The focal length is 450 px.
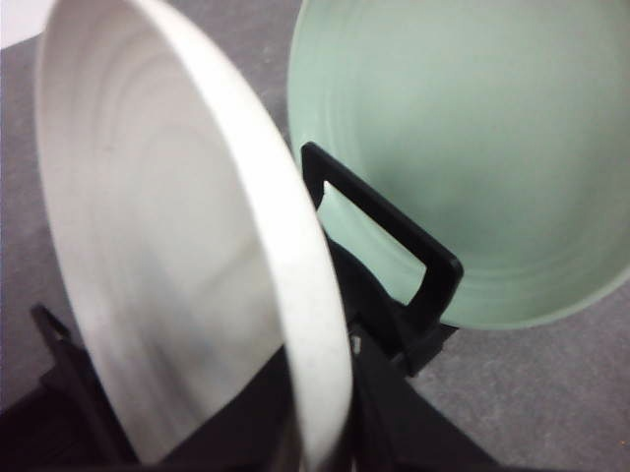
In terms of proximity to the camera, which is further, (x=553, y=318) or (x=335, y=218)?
(x=335, y=218)

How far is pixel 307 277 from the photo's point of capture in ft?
0.26

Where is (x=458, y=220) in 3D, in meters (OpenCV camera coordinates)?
(0.067, -0.008, 0.231)

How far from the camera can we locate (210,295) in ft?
0.57

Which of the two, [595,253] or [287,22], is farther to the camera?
[287,22]

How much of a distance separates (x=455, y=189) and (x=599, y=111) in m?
0.07

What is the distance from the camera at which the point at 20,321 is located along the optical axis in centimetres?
26.7

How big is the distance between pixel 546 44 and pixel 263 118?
0.507 feet

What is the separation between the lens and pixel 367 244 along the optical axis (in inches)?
10.20

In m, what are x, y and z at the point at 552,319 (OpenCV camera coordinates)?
(0.095, 0.036, 0.190)

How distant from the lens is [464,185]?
8.96 inches

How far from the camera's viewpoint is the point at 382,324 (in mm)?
236

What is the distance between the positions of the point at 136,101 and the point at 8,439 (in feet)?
0.60

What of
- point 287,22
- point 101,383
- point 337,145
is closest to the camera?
point 101,383

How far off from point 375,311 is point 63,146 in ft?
0.57

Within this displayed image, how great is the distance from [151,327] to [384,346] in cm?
11.8

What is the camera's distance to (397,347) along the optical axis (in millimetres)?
228

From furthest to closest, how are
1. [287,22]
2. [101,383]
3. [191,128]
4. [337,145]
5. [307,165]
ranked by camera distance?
[287,22] → [337,145] → [307,165] → [101,383] → [191,128]

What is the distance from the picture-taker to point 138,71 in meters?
0.15

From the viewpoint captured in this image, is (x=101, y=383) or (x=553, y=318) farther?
(x=101, y=383)

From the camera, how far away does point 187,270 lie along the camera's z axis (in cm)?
18.3

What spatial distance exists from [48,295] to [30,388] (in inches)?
2.26

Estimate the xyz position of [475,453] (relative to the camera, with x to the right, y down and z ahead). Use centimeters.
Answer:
(2.4, 3.5, 7.2)
